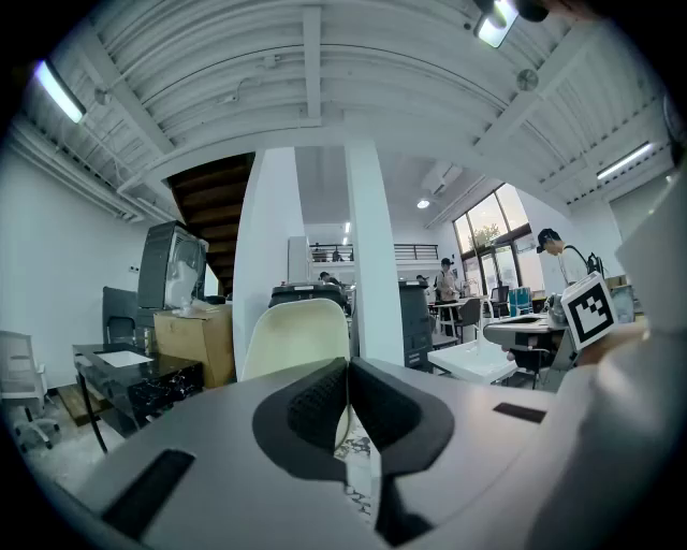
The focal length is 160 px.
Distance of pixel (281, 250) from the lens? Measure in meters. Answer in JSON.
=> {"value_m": 2.00}
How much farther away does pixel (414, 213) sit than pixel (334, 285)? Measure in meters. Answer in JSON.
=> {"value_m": 4.70}
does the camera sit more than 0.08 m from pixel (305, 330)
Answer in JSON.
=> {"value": true}
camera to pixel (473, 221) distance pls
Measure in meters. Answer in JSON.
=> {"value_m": 4.95}
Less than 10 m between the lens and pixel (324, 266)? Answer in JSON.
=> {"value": true}
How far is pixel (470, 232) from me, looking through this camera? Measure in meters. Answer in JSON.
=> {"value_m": 5.14}
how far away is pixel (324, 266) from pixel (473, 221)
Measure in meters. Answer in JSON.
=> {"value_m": 5.78}
